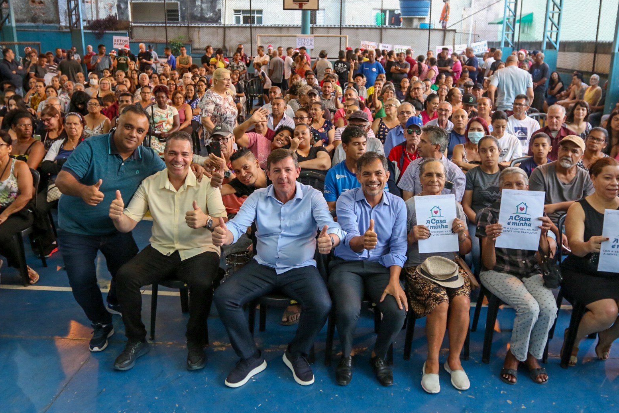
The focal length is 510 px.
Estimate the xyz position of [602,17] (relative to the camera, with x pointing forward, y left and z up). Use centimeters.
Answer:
(1175, -697, 450)

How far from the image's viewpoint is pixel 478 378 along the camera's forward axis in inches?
123

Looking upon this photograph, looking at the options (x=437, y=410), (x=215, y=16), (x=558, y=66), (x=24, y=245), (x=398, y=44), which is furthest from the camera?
(x=215, y=16)

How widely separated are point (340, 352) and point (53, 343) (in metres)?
1.94

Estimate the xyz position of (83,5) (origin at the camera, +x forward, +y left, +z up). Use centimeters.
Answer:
(2263, 1009, 896)

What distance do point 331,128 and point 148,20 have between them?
21.5 meters

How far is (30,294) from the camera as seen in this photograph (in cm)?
418

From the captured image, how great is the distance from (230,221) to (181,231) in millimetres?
394

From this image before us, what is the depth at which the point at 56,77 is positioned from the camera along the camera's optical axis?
948 centimetres

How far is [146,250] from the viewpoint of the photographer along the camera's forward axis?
344 centimetres

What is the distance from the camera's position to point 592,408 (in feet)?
9.38

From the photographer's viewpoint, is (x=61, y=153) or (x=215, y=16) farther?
(x=215, y=16)

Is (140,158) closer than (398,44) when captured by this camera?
Yes

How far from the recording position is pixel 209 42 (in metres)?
18.9

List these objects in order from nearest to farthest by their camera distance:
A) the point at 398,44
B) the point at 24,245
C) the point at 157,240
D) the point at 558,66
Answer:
the point at 157,240
the point at 24,245
the point at 558,66
the point at 398,44

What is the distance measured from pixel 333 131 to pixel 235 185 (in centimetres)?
181

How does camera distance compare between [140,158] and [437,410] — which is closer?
[437,410]

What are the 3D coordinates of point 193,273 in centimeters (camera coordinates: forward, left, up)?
(323, 73, -42)

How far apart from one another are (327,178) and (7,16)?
1482cm

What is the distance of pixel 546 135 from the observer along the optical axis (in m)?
4.10

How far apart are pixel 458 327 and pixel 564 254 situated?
4.09ft

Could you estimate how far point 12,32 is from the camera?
14.6m

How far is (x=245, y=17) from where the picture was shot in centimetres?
2404
